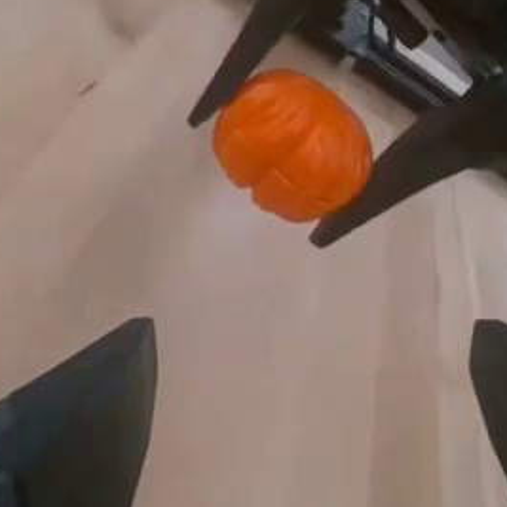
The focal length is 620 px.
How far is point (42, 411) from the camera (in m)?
0.068
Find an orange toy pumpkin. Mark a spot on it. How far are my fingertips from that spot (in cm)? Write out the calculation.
Where the fingertips would meet: at (303, 352), depth ≈ 10.9 cm
Orange toy pumpkin: at (293, 147), depth ≈ 19.2 cm
Ahead = object depth − fingertip depth = 19.2 − 10.9 = 8.3 cm
Right of the fingertips ≈ 0.5 cm
Down from the fingertips ≈ -5.0 cm
Distance = √(ahead² + right² + down²) = √(8.3² + 0.5² + (-5.0)²) = 9.7 cm
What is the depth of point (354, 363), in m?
0.382
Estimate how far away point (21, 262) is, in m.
0.295
